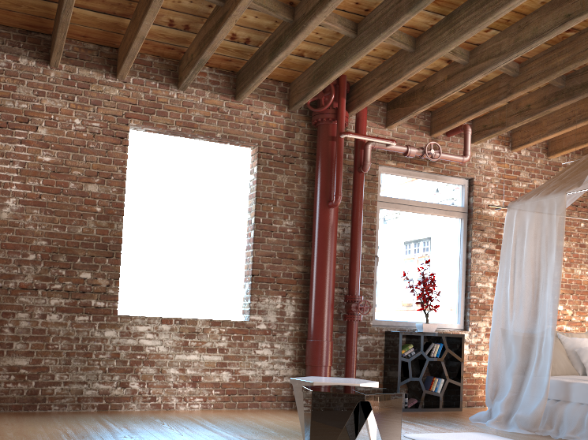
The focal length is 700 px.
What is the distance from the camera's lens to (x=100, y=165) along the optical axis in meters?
6.54

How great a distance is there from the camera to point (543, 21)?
568 centimetres

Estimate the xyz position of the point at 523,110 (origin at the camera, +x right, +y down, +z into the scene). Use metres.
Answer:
(2.45, -1.16, 7.51)

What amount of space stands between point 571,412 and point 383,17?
358 centimetres

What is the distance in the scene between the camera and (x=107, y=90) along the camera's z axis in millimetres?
6658

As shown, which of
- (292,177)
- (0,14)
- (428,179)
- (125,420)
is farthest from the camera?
(428,179)

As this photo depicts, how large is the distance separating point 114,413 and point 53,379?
2.04 ft

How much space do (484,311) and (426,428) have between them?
8.18ft

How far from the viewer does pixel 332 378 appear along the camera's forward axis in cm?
484

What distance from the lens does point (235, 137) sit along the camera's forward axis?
23.3ft

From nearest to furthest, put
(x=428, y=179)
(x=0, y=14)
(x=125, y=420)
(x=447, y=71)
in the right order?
1. (x=125, y=420)
2. (x=0, y=14)
3. (x=447, y=71)
4. (x=428, y=179)

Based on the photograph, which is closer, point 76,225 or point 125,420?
point 125,420

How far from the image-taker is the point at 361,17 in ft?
19.7

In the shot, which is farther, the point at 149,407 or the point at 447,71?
the point at 447,71

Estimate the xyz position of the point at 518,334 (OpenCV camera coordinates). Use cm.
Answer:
(206, 105, 628)

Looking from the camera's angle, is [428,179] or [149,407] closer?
[149,407]

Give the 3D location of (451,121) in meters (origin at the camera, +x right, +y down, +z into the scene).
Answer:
(1.72, -1.07, 7.70)

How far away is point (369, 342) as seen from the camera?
7.44m

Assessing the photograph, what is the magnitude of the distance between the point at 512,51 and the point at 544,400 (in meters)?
2.97

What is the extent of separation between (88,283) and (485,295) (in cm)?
450

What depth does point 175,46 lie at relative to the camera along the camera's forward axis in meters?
6.64

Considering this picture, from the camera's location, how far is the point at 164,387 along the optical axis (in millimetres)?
6508

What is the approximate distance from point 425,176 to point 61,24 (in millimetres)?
4233
